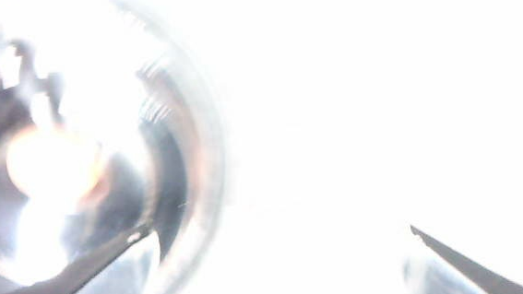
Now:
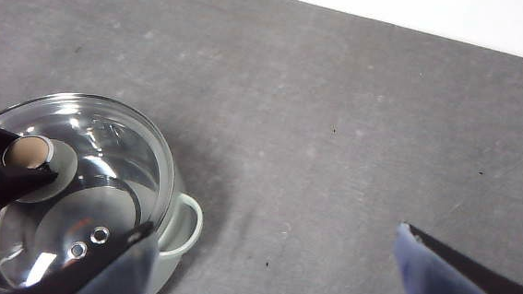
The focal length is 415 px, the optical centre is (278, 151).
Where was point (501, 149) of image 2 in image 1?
out of view
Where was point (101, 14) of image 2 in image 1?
out of view
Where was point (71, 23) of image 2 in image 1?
out of view
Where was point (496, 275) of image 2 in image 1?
on the gripper
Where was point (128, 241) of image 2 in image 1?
on the gripper
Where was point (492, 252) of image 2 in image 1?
out of view
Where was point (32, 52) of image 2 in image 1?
out of view
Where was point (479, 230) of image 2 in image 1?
out of view
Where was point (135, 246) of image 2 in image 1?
on the gripper
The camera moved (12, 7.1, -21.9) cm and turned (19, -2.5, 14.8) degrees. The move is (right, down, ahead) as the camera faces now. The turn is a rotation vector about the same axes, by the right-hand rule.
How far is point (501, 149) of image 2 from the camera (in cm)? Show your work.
Match in image 1: out of view, so can't triangulate
Depth by eye ≈ 64.0 cm
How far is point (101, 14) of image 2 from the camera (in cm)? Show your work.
Match in image 1: out of view, so can't triangulate
Depth by eye ≈ 76.5 cm
